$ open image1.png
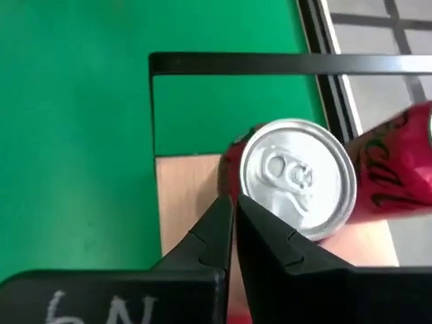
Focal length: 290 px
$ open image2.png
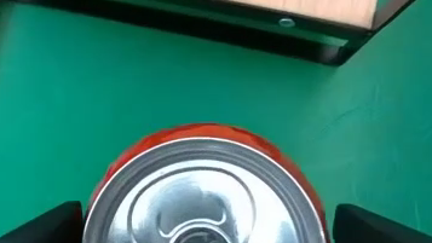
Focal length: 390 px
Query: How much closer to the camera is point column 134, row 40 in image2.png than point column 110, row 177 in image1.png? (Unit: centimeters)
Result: 6.2
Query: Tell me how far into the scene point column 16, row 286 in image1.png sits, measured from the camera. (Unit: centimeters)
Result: 3.5
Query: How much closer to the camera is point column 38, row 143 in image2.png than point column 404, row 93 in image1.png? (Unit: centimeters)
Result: 126.7
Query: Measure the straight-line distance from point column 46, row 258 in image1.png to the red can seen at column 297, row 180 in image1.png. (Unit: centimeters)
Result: 23.2
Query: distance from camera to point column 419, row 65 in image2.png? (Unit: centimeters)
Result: 21.8
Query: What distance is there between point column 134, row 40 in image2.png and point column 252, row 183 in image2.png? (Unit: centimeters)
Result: 15.5
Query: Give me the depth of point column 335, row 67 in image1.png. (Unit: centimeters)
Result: 13.6
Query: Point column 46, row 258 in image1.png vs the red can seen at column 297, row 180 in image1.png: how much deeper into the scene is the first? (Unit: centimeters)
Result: 12.1
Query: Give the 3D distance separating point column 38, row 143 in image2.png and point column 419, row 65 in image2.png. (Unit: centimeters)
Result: 20.7
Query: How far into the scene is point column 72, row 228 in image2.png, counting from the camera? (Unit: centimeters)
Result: 9.1
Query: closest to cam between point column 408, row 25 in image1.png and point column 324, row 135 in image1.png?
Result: point column 324, row 135 in image1.png
